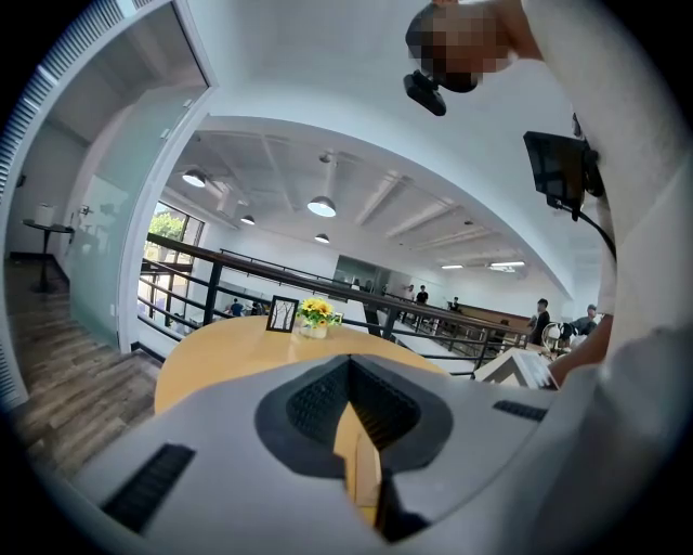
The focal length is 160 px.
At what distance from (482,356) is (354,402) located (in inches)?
79.73

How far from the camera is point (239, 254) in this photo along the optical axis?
5.434 meters

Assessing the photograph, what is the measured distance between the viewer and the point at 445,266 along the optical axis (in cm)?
567.1

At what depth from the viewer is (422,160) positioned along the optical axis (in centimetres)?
114.7

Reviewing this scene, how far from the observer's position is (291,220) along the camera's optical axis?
5.642m

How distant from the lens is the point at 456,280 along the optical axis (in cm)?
563.0

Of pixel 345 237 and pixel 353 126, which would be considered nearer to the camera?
pixel 353 126

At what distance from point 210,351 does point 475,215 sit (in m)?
2.276

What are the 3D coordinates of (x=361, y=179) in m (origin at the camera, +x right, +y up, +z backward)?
(0.338, 2.294, -3.500)

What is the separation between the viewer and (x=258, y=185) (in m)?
4.216

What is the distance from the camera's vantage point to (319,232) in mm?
5851

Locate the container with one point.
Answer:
(518,371)

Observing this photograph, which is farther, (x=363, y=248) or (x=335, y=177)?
(x=363, y=248)

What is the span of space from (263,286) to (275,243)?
5.483ft

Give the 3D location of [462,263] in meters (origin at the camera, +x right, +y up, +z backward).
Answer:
(4.109, 0.455, -5.063)

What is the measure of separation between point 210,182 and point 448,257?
24.954ft

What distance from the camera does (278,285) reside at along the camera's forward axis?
210.62 inches

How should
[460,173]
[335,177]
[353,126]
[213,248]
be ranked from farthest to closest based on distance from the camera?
[213,248] → [335,177] → [460,173] → [353,126]
